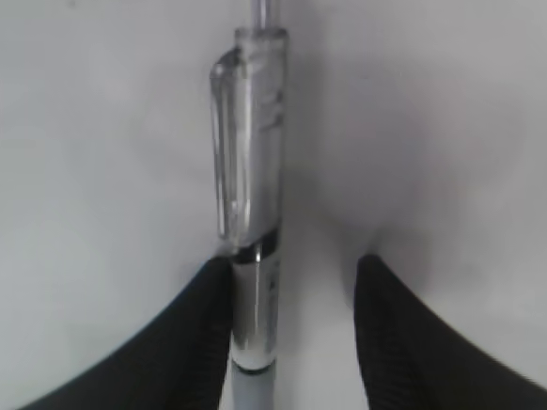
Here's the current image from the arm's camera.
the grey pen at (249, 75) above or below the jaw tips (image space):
above
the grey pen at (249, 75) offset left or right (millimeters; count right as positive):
-10
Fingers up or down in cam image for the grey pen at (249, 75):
up
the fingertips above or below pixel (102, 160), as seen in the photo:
below
